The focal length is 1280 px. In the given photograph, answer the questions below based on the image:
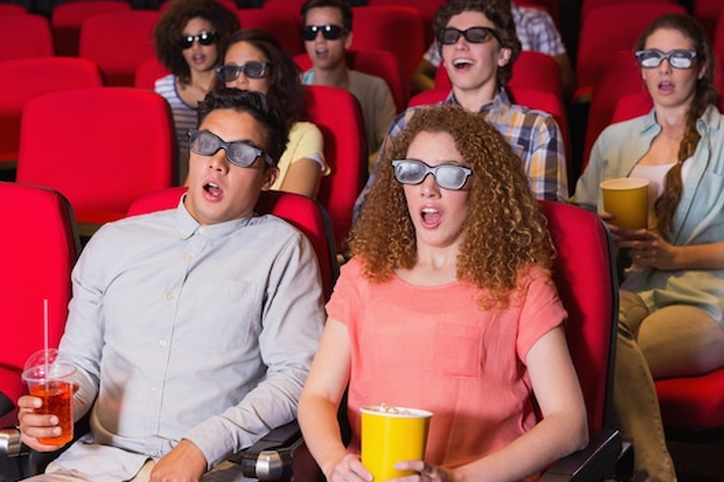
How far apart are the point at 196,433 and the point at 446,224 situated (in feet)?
1.79

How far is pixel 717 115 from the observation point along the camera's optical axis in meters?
3.02

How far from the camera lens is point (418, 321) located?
209cm

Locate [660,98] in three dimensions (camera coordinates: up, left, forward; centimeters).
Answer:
(34, -72, 309)

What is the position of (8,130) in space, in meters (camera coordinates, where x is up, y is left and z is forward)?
(0.41, 1.31, 4.73)

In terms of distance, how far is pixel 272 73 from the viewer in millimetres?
3615

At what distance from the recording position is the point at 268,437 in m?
2.09

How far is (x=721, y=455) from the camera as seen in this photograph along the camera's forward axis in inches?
132

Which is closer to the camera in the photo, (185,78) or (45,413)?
(45,413)

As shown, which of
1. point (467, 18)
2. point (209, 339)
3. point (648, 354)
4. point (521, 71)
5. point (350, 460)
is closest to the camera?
point (350, 460)

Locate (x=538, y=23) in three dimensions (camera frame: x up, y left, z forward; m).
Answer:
(0.95, -0.77, 5.57)

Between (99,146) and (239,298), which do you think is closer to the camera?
(239,298)

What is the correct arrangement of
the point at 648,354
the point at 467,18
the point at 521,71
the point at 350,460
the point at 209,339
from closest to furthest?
the point at 350,460 → the point at 209,339 → the point at 648,354 → the point at 467,18 → the point at 521,71

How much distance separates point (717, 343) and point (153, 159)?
161 cm

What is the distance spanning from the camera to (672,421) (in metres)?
2.59

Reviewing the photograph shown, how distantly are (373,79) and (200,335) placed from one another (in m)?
2.20

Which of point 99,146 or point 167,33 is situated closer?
point 99,146

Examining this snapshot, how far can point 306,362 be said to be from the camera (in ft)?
7.44

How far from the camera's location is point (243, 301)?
2312mm

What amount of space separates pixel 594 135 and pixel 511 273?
1856mm

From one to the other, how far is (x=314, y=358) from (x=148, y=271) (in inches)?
15.6

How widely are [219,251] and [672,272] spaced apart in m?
1.14

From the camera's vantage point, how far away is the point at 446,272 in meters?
2.16
